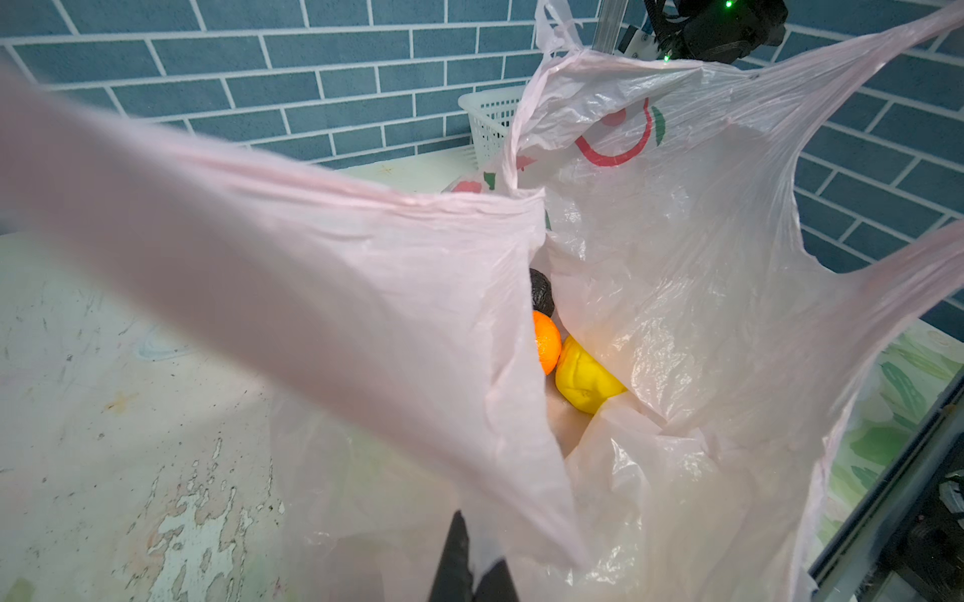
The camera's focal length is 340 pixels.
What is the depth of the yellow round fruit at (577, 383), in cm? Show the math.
Physical span ≈ 4.0 cm
Edges: (564, 397), (598, 362)
Span in pixels = √((598 - 564)² + (397 - 362)²) = 49 px
Depth = focal length · physical span / span in pixels = 340 · 4.0 / 49 = 27.8 cm
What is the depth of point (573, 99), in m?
0.200
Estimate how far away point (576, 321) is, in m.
0.278
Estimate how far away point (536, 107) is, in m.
0.198
